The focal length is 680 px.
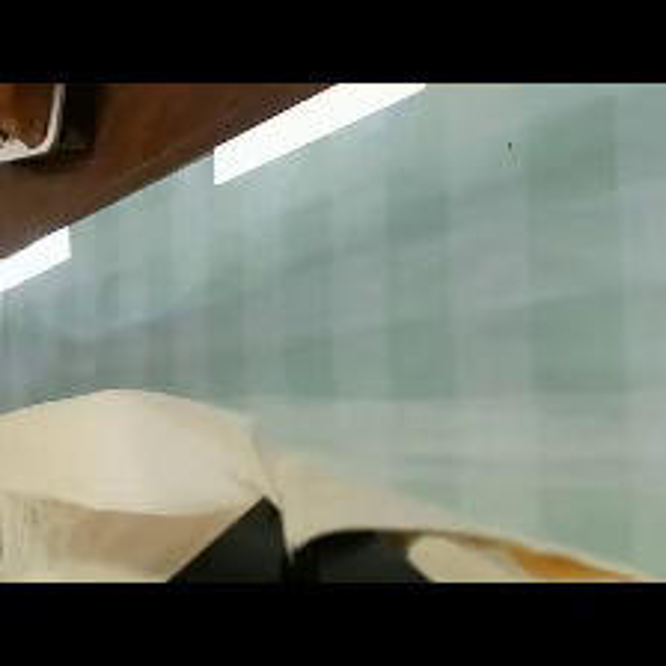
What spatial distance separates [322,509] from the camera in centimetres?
17.3

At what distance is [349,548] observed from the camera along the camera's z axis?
0.15 metres

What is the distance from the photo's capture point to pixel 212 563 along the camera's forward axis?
13.7 centimetres

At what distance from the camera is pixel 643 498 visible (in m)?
0.27

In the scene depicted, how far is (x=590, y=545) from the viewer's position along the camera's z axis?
280 millimetres

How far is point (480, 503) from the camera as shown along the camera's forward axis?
31.4cm

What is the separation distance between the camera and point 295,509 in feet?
0.58

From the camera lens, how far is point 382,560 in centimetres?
14.1
